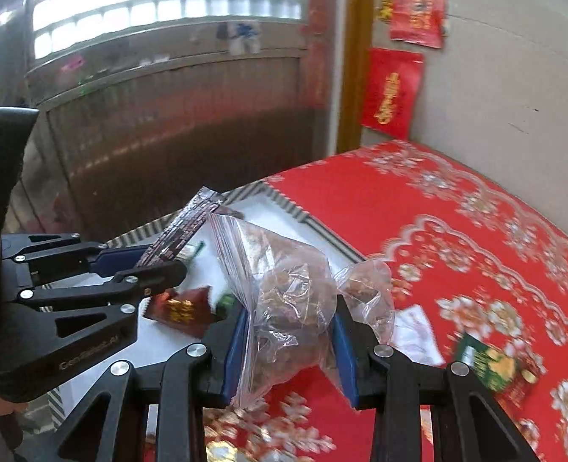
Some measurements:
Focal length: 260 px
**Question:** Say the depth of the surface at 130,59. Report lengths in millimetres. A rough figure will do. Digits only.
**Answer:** 346

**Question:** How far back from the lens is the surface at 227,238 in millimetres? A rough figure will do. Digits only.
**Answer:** 120

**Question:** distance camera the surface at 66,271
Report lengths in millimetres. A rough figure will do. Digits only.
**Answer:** 126

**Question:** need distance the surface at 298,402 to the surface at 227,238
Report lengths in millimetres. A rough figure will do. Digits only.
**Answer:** 146

